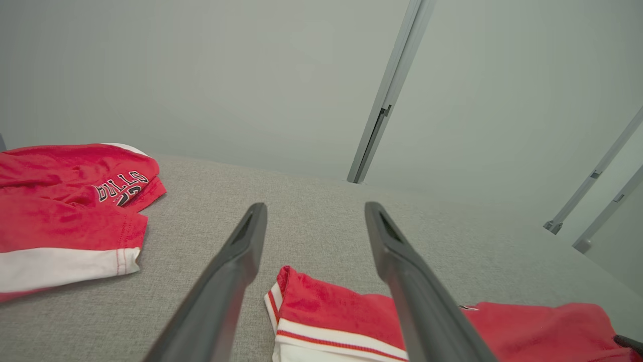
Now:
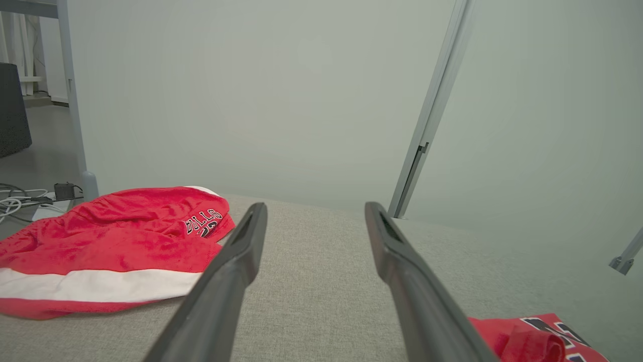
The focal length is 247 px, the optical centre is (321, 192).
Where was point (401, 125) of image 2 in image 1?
[364, 84]
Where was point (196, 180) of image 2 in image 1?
[130, 139]
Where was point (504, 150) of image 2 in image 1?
[463, 116]
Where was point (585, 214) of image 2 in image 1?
[528, 182]
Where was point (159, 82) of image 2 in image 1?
[72, 14]
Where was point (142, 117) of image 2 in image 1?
[53, 59]
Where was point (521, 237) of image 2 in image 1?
[470, 202]
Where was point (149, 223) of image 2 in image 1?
[49, 189]
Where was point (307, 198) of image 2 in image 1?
[262, 162]
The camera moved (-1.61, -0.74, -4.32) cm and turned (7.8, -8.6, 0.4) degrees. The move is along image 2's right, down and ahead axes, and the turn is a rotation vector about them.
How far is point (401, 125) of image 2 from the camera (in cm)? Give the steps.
Match in image 1: (364, 84)
Lens distortion: small
Without the rotation = (364, 84) rotated by (-7.8, 8.6, -0.4) degrees = (400, 118)
Shift in y = 118 − 125 = -7 px, too small to triangulate
Depth by eye ≈ 72.5 cm
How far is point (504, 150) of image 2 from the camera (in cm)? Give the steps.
Match in image 1: (463, 116)
Lens distortion: small
Without the rotation = (463, 116) rotated by (-7.8, 8.6, -0.4) degrees = (511, 144)
Shift in x = 511 − 504 = 7 px, too small to triangulate
Depth by eye ≈ 77.2 cm
